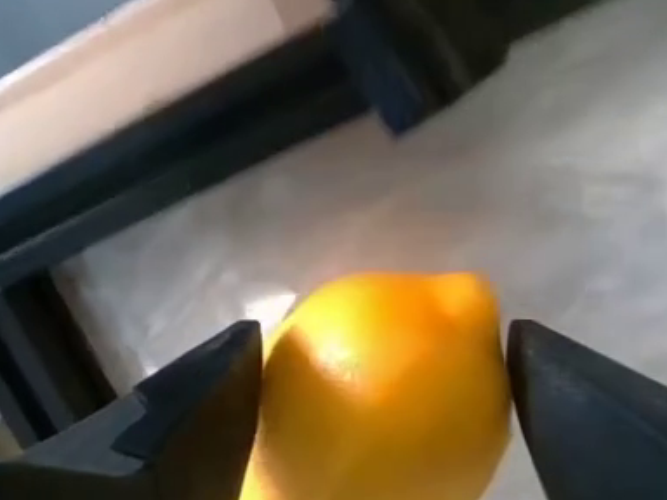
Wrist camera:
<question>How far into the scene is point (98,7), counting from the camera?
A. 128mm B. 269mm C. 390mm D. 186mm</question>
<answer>A</answer>
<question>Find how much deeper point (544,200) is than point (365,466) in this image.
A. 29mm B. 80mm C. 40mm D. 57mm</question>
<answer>A</answer>
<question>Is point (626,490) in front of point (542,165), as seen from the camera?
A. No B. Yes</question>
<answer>B</answer>
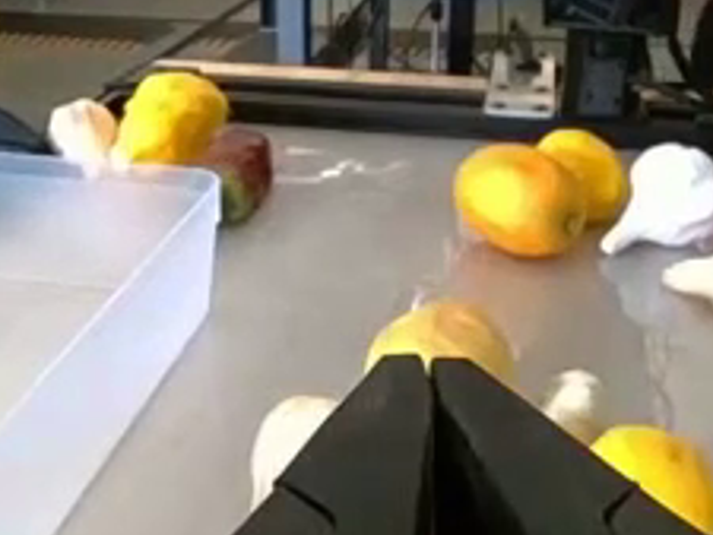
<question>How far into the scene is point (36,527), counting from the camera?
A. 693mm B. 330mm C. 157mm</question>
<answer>B</answer>
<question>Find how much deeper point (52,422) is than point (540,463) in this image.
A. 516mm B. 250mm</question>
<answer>B</answer>
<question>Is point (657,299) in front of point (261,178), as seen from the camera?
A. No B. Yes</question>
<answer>B</answer>
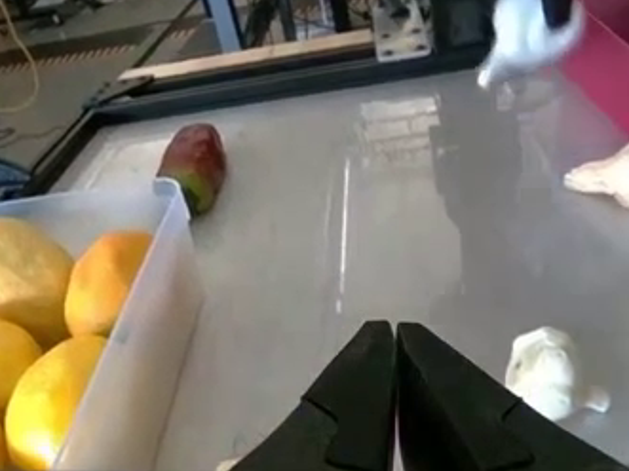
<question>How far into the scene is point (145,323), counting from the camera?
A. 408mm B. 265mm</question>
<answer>B</answer>
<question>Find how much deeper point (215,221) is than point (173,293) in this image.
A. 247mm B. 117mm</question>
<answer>B</answer>
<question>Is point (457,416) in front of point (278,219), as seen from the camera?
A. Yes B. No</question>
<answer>A</answer>
